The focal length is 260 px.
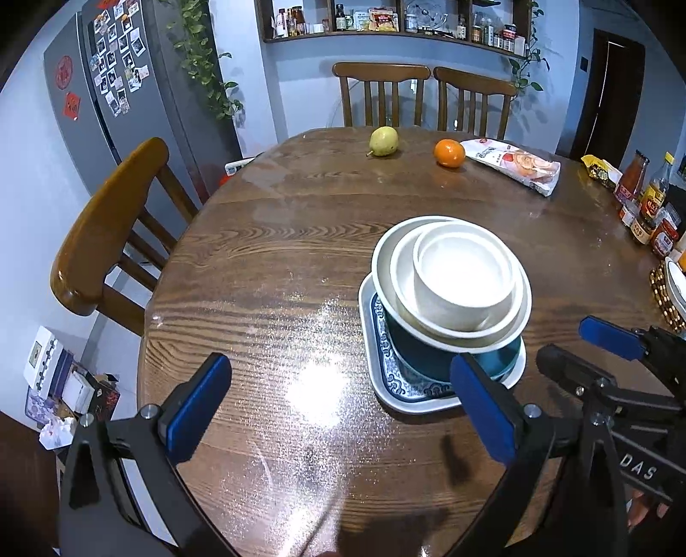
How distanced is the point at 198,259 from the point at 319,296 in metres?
0.194

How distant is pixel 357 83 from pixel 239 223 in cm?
115.7

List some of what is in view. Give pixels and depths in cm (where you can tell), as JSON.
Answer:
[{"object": "small white bowl", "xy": [463, 279], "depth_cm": 19.0}, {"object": "snack bag", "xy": [515, 165], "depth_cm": 39.7}, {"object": "dish", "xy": [679, 280]}, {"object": "wider white bowl", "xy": [403, 274], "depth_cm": 20.6}, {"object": "round wooden table", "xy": [266, 274], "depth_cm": 30.5}, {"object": "pear", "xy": [384, 142], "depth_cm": 44.6}]

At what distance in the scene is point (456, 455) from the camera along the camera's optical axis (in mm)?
171

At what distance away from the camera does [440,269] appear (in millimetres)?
197

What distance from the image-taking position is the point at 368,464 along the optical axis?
175 mm

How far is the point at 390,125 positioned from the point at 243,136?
79.1 centimetres

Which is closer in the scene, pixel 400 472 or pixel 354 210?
pixel 400 472

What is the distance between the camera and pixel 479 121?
106.3 cm

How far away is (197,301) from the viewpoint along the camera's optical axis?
0.286m

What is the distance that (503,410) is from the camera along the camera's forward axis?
6.7 cm

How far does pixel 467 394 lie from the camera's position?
9.2 centimetres

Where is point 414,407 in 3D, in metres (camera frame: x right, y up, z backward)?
(0.056, -0.103, -0.189)

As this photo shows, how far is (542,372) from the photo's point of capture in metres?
0.113

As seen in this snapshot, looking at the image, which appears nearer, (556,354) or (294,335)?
(556,354)

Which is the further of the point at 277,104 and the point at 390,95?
the point at 277,104

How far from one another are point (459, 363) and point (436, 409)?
4.29 inches

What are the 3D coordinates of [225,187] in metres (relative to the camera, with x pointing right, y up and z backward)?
(-0.232, 0.180, -0.451)
